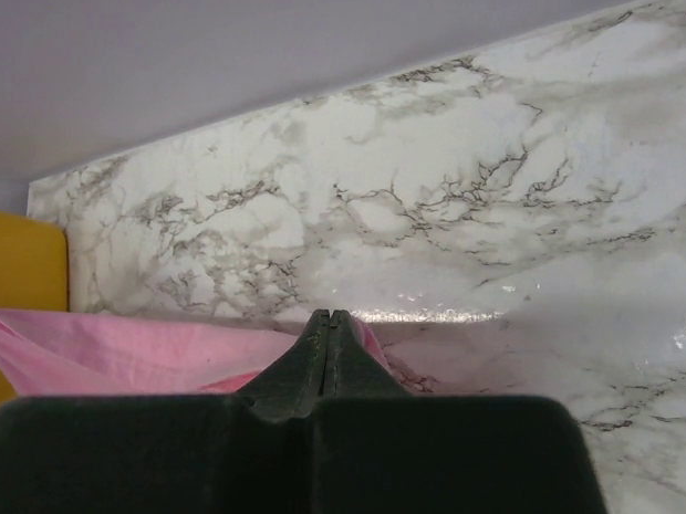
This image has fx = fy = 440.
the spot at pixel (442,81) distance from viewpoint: 0.305 m.
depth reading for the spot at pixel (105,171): 0.579 m.
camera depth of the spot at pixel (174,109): 0.433 m.
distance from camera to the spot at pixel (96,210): 0.584 m.
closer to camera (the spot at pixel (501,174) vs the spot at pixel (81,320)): The spot at pixel (501,174).
